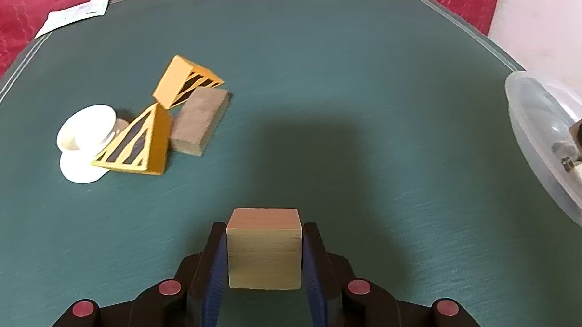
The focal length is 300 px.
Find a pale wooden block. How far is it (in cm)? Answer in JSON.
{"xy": [264, 237], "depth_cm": 11.3}
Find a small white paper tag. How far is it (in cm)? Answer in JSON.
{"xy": [95, 7], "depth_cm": 43.4}
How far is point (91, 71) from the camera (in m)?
0.285
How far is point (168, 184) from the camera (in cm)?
18.2
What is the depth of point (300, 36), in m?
0.323
